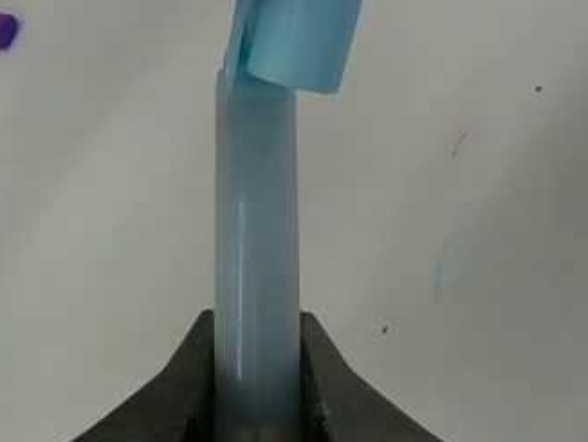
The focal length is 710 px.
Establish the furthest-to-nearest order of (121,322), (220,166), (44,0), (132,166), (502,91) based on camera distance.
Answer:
1. (44,0)
2. (132,166)
3. (121,322)
4. (502,91)
5. (220,166)

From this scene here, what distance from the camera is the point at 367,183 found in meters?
0.354

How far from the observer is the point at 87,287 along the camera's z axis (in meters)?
0.386

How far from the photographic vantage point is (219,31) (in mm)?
423

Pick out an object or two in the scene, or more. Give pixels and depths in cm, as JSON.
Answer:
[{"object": "stubby pale-blue highlighter", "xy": [257, 213], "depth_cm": 11.5}]

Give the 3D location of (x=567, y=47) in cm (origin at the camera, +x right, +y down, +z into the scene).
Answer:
(13.2, -8.3, 34.5)

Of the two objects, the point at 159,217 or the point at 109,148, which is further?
the point at 109,148

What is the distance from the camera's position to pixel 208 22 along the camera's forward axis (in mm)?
428

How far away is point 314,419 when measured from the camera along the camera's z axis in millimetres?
94

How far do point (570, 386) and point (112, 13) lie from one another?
35.3 centimetres

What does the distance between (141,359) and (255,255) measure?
26.4cm

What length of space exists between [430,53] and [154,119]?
0.162 meters

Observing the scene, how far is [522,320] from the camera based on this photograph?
0.305 metres

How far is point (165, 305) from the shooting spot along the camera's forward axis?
366 millimetres

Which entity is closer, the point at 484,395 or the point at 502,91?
the point at 484,395

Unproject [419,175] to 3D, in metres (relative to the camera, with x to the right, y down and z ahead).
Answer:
(0.061, -0.022, 0.346)

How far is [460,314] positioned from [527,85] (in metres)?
0.118

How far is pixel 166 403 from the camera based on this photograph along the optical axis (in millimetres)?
96
